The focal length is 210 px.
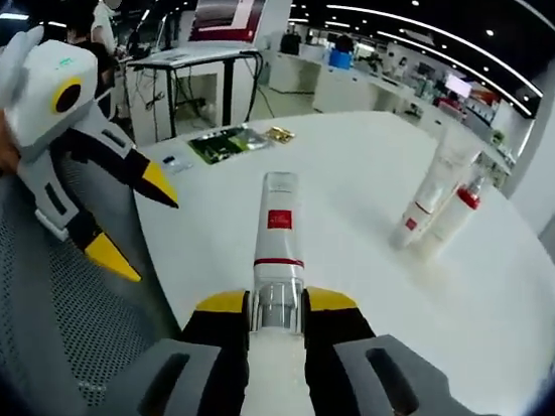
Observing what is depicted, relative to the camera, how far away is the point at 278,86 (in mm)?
3233

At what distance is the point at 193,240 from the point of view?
9.80 inches

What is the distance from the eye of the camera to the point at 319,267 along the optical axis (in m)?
0.25

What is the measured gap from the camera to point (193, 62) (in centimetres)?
34.9

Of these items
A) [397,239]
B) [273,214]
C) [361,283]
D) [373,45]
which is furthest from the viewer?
[373,45]

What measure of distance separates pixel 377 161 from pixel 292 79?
132.85 inches

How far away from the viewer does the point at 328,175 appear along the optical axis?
0.40 meters

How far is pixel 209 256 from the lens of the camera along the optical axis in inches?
9.35

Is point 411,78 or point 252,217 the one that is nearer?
point 252,217

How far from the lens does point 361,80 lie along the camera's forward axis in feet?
7.23

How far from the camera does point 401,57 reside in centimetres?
384.8

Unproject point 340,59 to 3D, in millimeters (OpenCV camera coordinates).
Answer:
(887, -2034, 2333)

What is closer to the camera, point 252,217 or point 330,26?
point 252,217

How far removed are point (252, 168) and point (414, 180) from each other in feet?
1.31

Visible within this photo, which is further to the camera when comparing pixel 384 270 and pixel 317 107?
pixel 317 107

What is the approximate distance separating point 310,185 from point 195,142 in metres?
0.25

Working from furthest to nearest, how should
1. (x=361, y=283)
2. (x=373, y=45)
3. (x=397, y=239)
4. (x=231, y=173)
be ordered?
(x=373, y=45) > (x=231, y=173) > (x=397, y=239) > (x=361, y=283)

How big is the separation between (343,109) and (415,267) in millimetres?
2810

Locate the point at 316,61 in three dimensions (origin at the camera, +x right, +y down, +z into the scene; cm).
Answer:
(57.1, -208.4, 249.9)

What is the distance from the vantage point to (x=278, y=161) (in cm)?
40.2

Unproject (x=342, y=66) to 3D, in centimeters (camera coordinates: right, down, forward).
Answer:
(92.6, -196.1, 240.7)

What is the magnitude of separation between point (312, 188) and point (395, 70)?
6.07m

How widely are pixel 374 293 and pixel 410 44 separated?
6.35 meters
